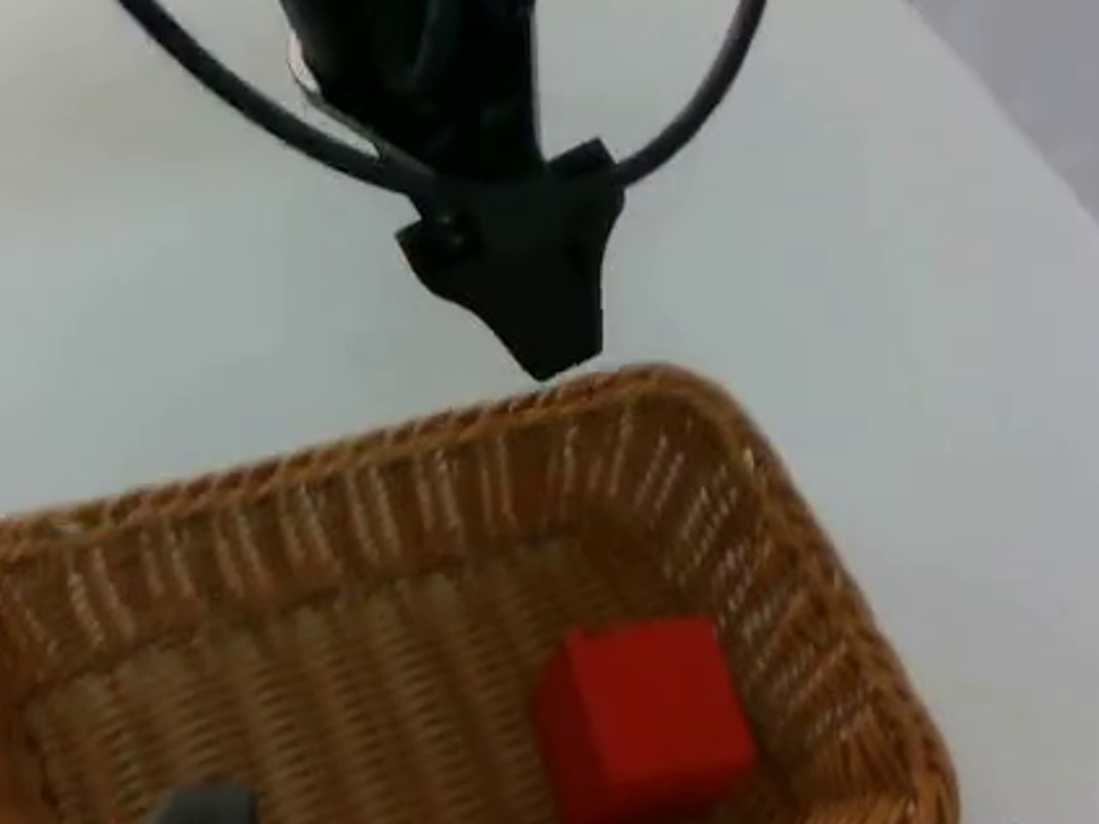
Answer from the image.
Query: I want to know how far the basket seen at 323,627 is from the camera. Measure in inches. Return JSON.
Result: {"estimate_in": 21.6}
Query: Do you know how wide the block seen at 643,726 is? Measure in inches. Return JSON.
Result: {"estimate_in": 2.6}
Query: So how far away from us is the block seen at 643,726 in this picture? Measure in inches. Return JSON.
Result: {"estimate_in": 19.0}
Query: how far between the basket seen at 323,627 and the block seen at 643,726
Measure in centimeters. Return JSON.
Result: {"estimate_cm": 12.0}
